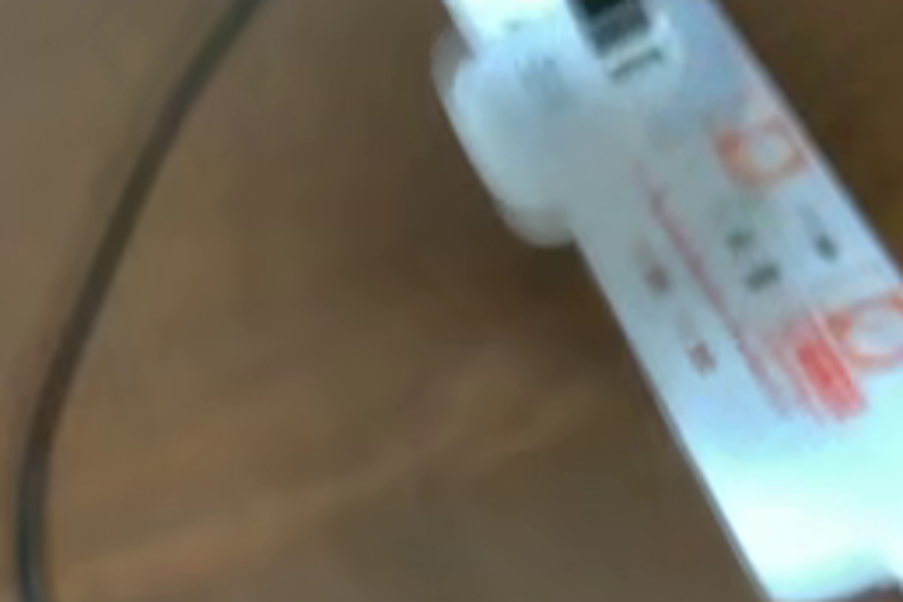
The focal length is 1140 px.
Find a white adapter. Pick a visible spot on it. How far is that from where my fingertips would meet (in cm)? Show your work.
Where the fingertips would meet: at (389, 597), depth ≈ 9.5 cm
White adapter: at (631, 134), depth ≈ 26.8 cm
Forward = object depth − fingertip depth = 26.8 − 9.5 = 17.3 cm
Right of the fingertips ≈ 5.7 cm
Down from the fingertips ≈ -4.6 cm
Straight-line distance = √(forward² + right² + down²) = √(17.3² + 5.7² + (-4.6)²) = 18.8 cm
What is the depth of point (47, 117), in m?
0.393
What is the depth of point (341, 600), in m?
0.296
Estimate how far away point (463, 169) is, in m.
0.343
